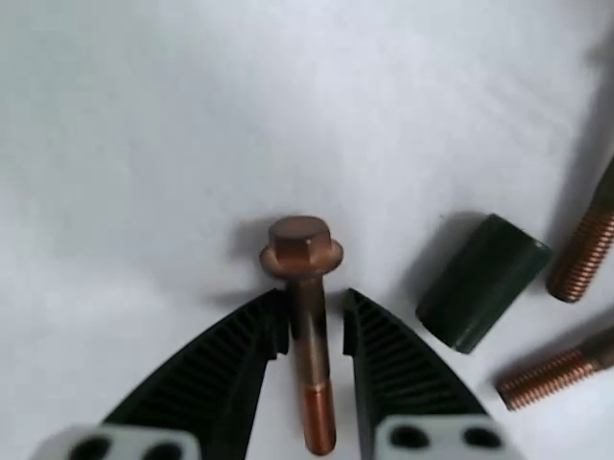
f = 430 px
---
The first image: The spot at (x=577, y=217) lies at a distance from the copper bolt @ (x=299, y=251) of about 3.1 inches.
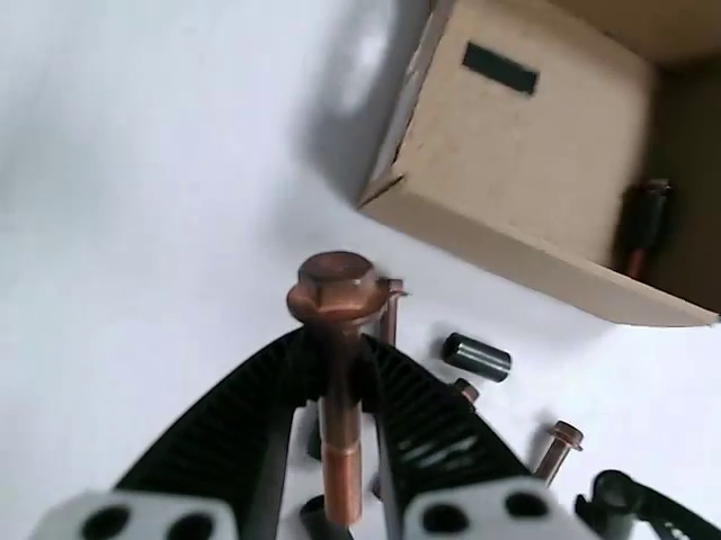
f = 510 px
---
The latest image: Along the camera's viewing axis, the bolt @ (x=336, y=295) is 3.9 inches out.
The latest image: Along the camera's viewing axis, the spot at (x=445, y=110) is 11.7 inches out.
